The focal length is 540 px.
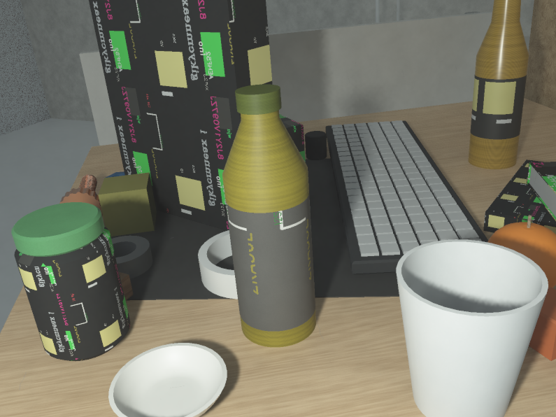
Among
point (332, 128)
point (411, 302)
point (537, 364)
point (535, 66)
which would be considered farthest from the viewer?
point (535, 66)

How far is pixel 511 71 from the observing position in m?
0.641

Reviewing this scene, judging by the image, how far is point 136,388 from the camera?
37.0 centimetres

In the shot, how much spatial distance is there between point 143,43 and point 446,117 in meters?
0.561

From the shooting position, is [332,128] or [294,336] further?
[332,128]

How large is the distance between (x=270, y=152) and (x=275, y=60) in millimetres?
732

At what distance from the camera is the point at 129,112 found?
0.613 metres

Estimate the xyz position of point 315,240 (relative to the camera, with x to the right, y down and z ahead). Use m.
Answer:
(0.039, 0.033, 0.555)

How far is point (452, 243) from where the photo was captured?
1.135 feet

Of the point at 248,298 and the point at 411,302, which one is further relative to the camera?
the point at 248,298

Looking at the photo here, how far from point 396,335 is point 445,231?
5.75 inches

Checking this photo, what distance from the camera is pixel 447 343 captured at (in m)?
0.292

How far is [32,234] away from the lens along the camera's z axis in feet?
1.214

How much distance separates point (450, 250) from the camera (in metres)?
0.347

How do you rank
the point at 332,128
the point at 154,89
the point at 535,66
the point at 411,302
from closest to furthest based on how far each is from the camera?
1. the point at 411,302
2. the point at 154,89
3. the point at 332,128
4. the point at 535,66

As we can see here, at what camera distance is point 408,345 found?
0.326m

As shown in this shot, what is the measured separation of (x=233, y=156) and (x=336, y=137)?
46.2 cm

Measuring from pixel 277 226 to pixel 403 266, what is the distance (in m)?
0.089

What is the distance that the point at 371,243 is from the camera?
507mm

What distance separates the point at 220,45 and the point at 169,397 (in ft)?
1.006

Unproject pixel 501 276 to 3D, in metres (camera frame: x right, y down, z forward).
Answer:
(0.139, 0.043, 0.337)

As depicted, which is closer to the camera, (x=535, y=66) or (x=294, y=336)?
(x=294, y=336)

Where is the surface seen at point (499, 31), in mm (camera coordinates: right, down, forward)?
(261, -209, 637)
